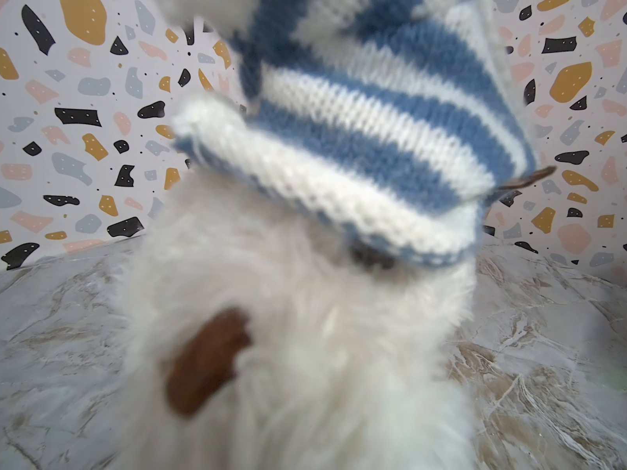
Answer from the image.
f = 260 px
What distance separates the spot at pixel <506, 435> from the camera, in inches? 9.7 inches
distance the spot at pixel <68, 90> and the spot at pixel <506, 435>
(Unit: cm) 73.4 centimetres
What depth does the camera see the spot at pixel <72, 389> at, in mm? 287 millimetres
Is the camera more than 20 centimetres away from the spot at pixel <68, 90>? yes
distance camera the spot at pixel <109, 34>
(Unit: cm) 46.2 centimetres
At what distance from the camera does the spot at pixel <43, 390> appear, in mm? 286 millimetres
